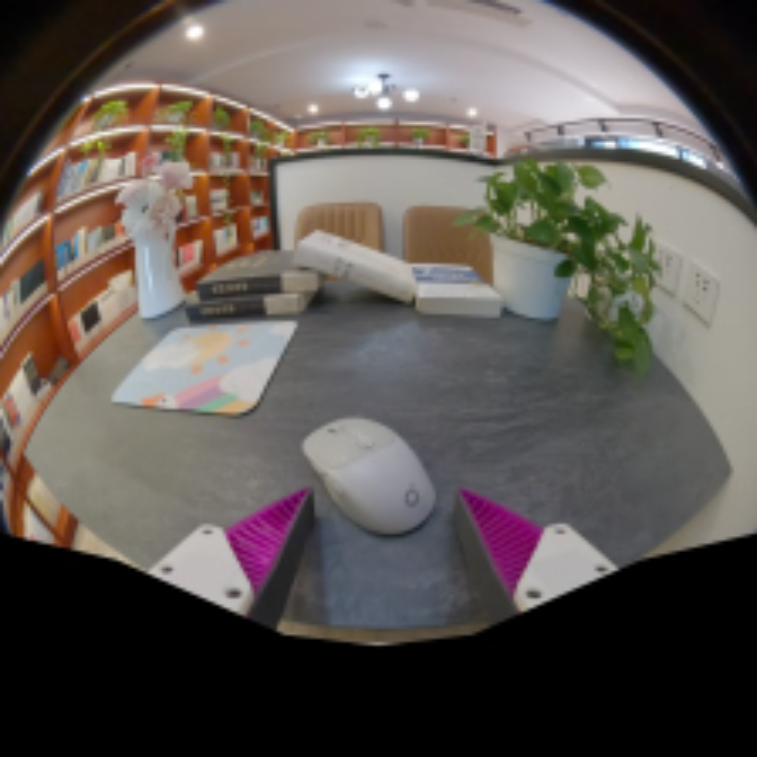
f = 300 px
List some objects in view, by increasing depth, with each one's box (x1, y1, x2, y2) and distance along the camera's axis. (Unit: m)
- white computer mouse: [304, 419, 436, 534], 0.180 m
- potted green plant: [456, 159, 659, 375], 0.317 m
- colorful mouse pad: [112, 321, 297, 416], 0.328 m
- white vase: [490, 237, 571, 321], 0.419 m
- book: [294, 230, 416, 304], 0.437 m
- book: [186, 291, 314, 324], 0.450 m
- book: [196, 250, 321, 301], 0.452 m
- book: [412, 264, 504, 318], 0.470 m
- white vase: [135, 230, 186, 318], 0.473 m
- brown chair: [402, 206, 493, 284], 1.001 m
- brown chair: [294, 203, 385, 250], 1.195 m
- potted green plant: [412, 128, 429, 145], 3.294 m
- potted green plant: [358, 128, 378, 149], 3.317 m

